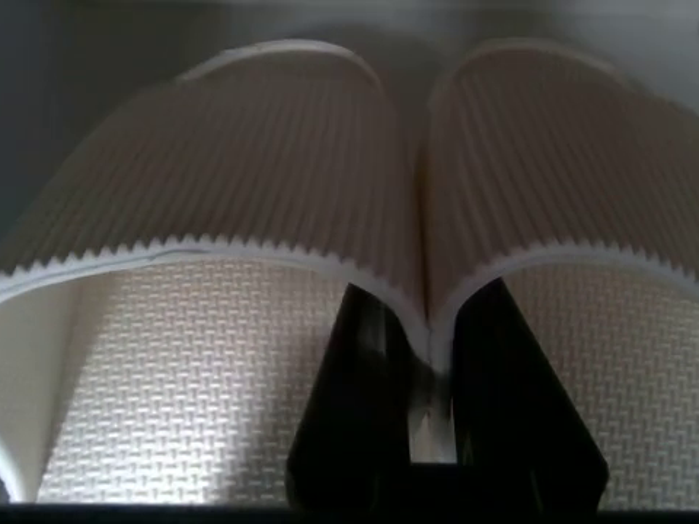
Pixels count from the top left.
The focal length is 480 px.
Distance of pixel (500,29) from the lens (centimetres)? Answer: 21.6 centimetres, roughly.
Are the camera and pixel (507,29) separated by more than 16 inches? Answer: no
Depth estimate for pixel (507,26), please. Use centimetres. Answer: Looks like 21.7 centimetres.
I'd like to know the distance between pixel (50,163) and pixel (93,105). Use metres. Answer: Close to 0.032 metres.
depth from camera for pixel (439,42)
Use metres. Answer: 0.219 metres or so.
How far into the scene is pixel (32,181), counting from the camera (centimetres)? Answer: Looks like 21.9 centimetres.
